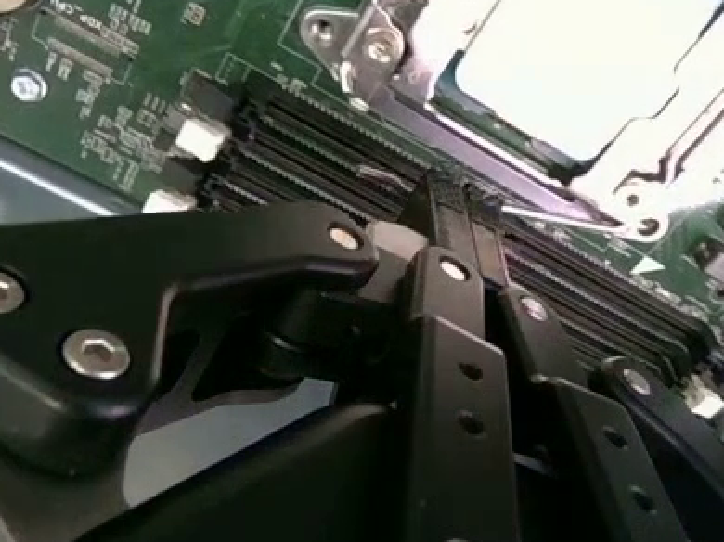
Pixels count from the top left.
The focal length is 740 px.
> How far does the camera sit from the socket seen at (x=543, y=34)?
15.1 cm
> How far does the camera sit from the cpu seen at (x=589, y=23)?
14.9 cm
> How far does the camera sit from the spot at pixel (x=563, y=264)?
18.8 cm
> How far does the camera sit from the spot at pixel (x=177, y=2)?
16.0 cm
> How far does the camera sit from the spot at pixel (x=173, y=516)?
6.5 cm
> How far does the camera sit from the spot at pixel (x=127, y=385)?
7.1 cm
